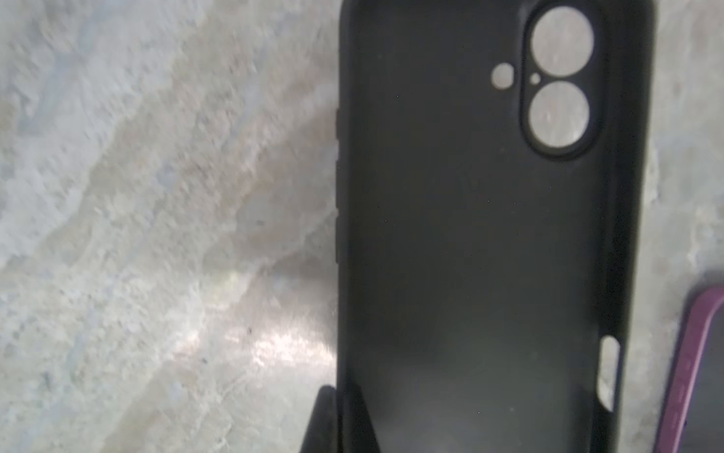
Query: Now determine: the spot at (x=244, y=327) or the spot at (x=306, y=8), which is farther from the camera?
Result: The spot at (x=244, y=327)
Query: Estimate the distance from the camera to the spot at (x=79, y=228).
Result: 4.3 in
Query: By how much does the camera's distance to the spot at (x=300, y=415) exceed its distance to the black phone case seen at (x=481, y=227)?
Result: 0.8 in
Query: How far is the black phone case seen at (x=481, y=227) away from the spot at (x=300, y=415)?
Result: 4.1 in
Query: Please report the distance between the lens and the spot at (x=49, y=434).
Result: 4.9 in
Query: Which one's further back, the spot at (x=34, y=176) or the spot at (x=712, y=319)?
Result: The spot at (x=712, y=319)
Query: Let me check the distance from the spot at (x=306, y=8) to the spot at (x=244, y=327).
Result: 4.4 in
